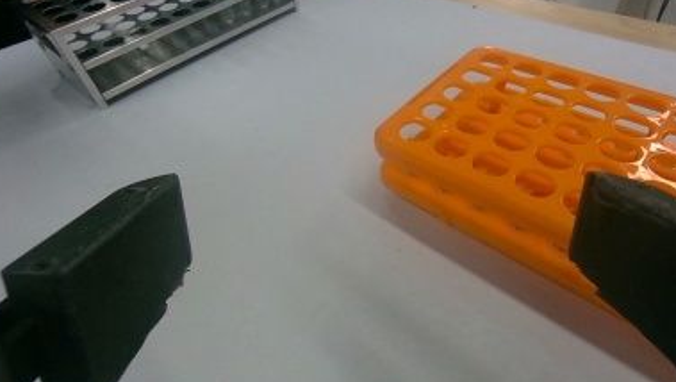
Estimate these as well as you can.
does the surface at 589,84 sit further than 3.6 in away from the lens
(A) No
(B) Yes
B
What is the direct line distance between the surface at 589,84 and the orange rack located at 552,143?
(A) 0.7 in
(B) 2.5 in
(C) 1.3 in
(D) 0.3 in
B
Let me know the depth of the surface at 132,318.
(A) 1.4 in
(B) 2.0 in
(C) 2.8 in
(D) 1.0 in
C
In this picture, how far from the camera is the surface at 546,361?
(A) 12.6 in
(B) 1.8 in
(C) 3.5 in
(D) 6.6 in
D
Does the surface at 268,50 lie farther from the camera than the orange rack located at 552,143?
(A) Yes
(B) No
A
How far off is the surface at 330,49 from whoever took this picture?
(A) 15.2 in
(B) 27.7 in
A
